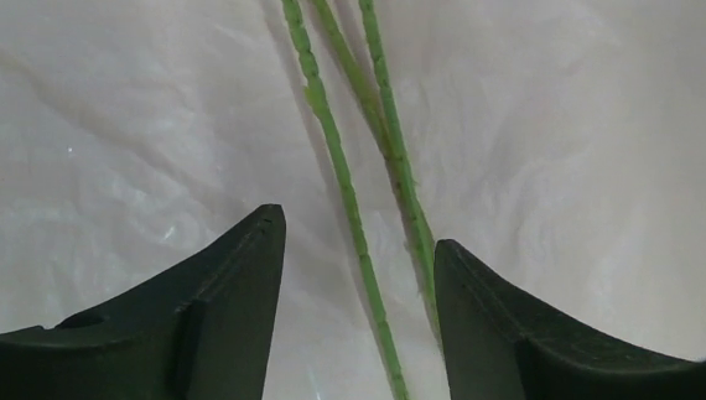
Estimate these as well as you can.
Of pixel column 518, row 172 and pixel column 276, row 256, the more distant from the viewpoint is pixel column 518, row 172.
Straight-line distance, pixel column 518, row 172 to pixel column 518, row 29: 5.7 centimetres.
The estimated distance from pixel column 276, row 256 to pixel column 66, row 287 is 8.9 centimetres.
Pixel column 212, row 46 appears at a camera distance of 19.0 centimetres.
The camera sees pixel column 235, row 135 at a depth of 19.3 centimetres.
